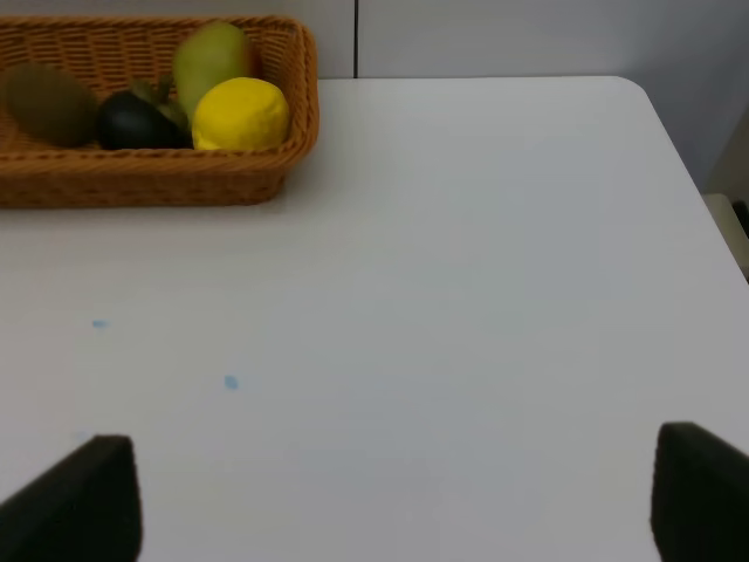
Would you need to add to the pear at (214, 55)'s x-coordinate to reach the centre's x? Yes.
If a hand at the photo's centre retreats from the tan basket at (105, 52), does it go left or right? Right.
